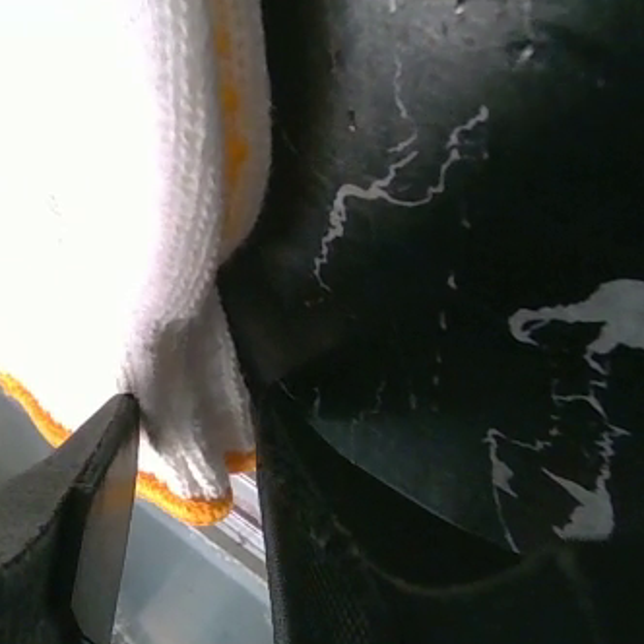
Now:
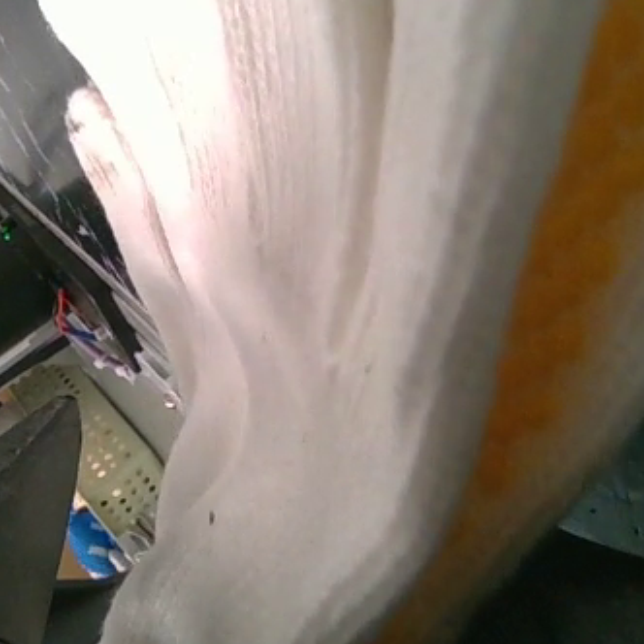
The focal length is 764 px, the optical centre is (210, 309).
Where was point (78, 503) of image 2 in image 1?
out of view
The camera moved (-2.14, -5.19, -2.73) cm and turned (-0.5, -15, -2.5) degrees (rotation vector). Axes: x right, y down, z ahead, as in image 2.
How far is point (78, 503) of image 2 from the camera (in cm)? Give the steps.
Match in image 1: out of view, so can't triangulate
Depth ≈ 76.9 cm
